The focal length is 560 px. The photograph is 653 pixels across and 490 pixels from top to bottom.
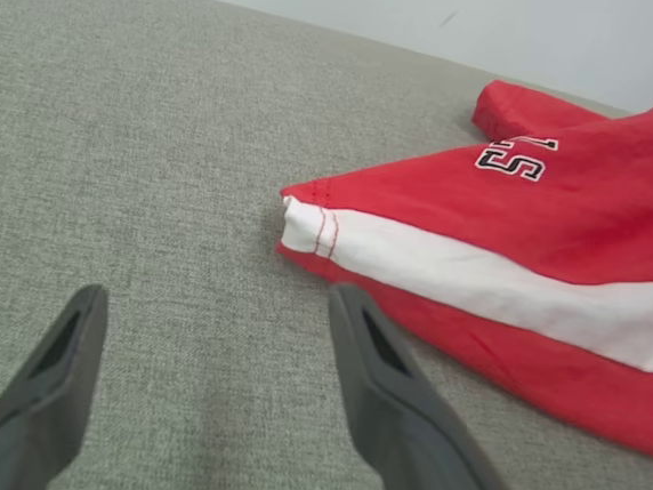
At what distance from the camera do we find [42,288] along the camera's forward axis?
0.492 feet

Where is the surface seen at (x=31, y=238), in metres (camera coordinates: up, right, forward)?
(0.002, -0.091, 0.159)

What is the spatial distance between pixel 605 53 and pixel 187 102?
599 millimetres

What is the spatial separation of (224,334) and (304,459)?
0.136ft

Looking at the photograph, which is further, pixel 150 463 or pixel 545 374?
pixel 545 374

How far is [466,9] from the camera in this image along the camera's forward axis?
0.624m

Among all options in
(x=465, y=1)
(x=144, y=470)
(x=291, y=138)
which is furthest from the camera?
(x=465, y=1)

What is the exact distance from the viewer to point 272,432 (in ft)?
0.495

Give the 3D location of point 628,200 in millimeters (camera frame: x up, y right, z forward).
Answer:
(17, 113, 241)

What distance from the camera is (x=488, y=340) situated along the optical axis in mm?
189

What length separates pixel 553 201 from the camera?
22.7cm

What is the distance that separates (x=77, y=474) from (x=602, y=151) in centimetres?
22.2

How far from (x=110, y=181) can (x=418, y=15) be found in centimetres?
50.9

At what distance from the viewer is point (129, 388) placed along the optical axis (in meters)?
0.142

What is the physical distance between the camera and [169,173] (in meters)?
0.202

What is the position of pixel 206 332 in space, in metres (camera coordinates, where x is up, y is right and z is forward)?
(-0.026, -0.036, 0.162)

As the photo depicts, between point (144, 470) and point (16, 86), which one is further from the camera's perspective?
point (16, 86)

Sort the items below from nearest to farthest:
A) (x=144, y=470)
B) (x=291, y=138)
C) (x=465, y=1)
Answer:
1. (x=144, y=470)
2. (x=291, y=138)
3. (x=465, y=1)

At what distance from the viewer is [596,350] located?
20.7 centimetres

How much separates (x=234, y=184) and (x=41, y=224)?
2.92 inches

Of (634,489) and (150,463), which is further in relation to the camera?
(634,489)

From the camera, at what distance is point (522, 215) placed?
0.219m

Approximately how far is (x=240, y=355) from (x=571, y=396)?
108 mm
